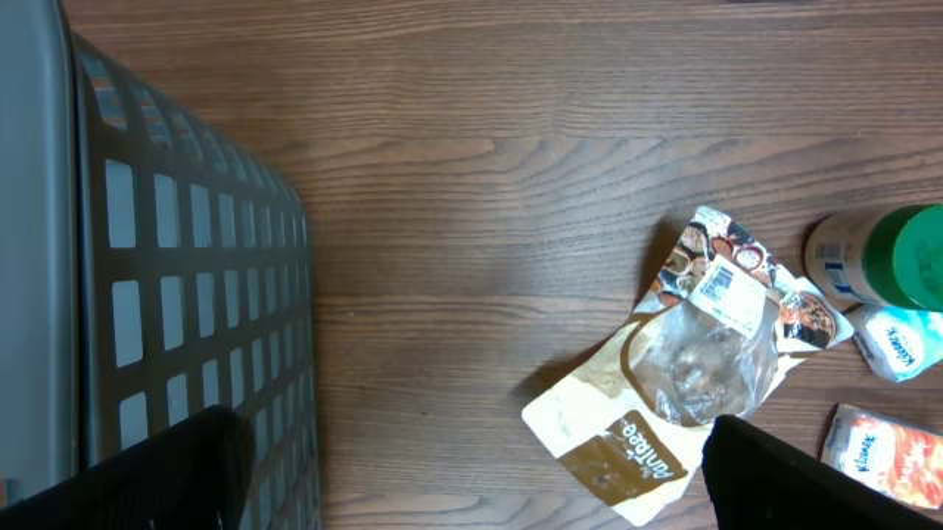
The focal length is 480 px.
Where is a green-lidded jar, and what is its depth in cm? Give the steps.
Position in the image: (875, 245)
Opposite edges: (873, 209), (873, 304)
Size in pixels = 304 - 209 = 95 px
Physical size: about 6.2 cm
Depth = focal length * physical size / size in pixels = 480 * 6.2 / 95 = 31.3 cm
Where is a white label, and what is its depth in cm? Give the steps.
Position in the image: (728, 295)
Opposite edges: (704, 279), (762, 316)
Size in pixels = sqrt((762 - 704)^2 + (316 - 279)^2) = 69 px
Physical size: about 4.9 cm
Depth = focal length * physical size / size in pixels = 480 * 4.9 / 69 = 34.1 cm
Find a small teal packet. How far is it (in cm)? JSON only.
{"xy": [899, 333], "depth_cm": 33.6}
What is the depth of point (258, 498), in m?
0.23
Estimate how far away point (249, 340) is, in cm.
23.1
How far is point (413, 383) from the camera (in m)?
0.38
